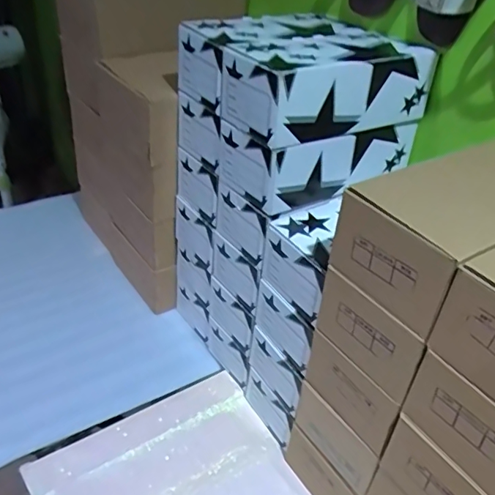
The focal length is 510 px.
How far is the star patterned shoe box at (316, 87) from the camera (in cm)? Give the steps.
Endpoints: (221, 98), (428, 91)
Physical size ≈ 27.7 cm
Size in pixels = √((428 - 221)² + (98 - 91)²) = 207 px
Distance from the camera = focal length · physical size / size in pixels = 510 · 27.7 / 207 = 68.2 cm
